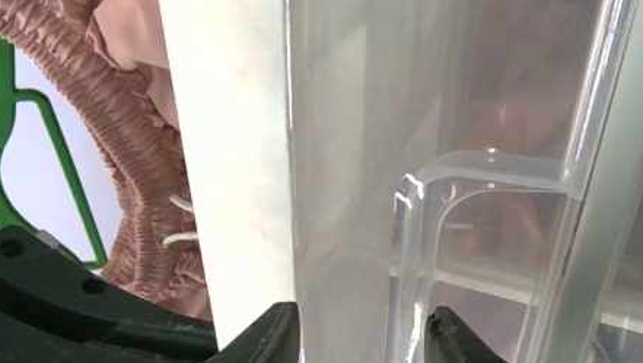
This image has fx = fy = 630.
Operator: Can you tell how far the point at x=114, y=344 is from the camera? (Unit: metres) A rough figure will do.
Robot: 0.20
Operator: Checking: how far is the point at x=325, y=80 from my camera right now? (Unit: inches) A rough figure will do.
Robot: 6
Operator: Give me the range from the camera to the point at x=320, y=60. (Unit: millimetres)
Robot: 138
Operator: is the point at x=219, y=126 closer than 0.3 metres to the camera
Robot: Yes
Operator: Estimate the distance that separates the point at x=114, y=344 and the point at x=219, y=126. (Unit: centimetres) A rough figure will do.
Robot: 10
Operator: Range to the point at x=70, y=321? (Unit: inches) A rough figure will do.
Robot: 8
